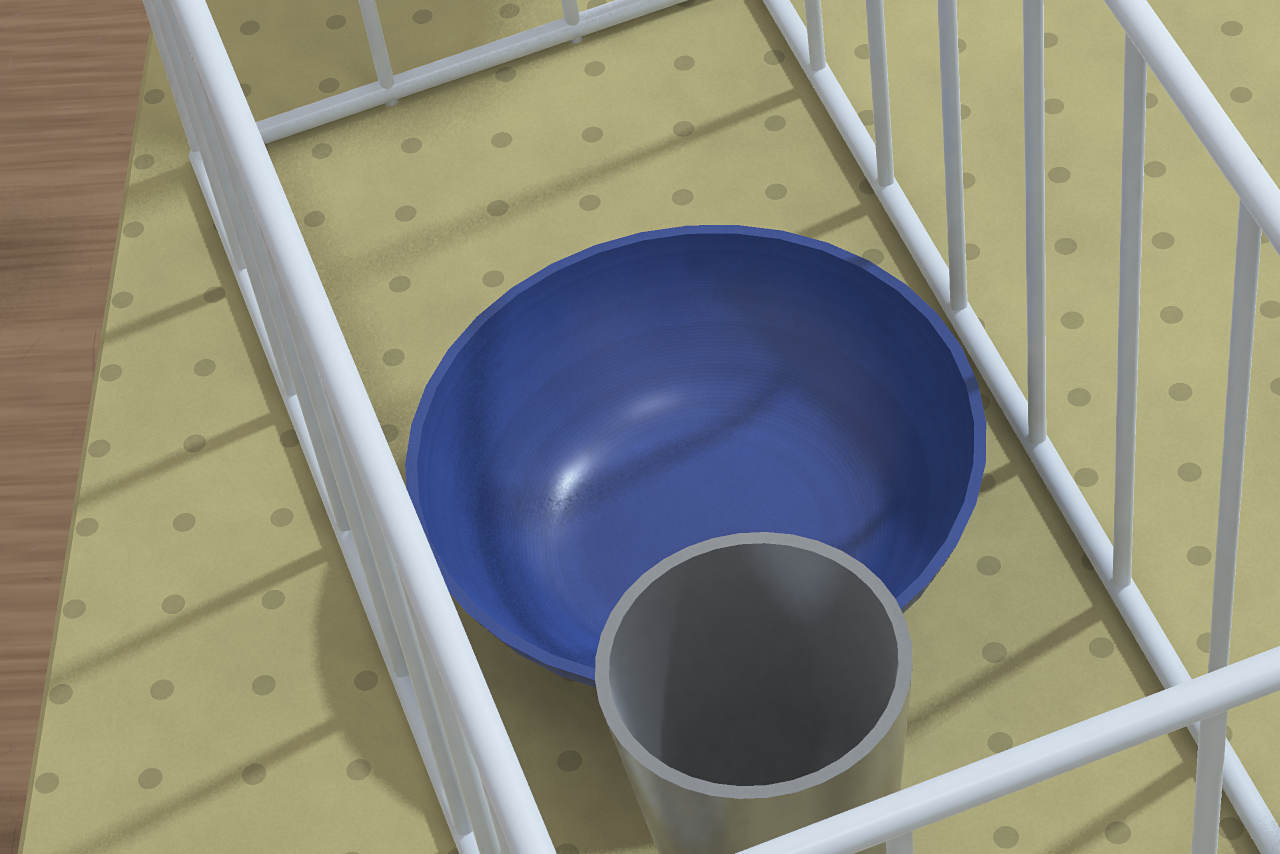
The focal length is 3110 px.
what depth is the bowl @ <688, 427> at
0.833 m
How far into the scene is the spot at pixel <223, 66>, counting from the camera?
0.644 m
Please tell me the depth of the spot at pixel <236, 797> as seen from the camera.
0.782 m
